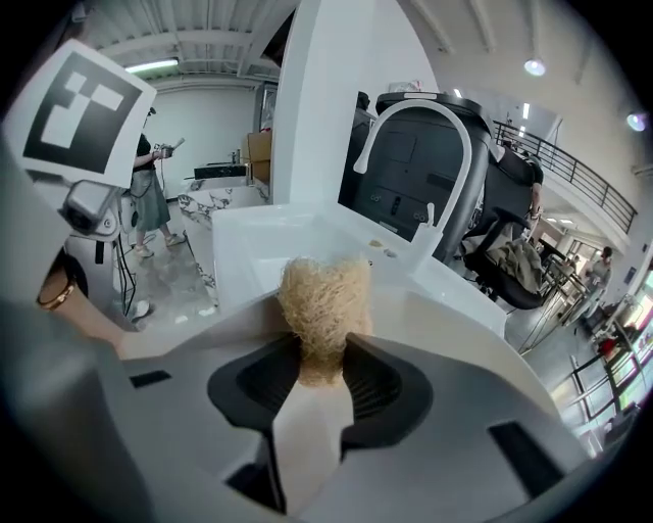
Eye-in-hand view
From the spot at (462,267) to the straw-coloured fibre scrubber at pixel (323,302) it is 109 cm.
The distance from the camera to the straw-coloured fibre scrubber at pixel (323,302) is 9 cm.
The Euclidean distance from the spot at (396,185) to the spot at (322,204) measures 34 cm.
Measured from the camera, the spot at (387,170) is 62 cm away.
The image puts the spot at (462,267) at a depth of 76 cm.
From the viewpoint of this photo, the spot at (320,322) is 9 cm away.
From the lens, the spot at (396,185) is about 61 cm away.
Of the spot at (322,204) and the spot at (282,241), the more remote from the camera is the spot at (322,204).
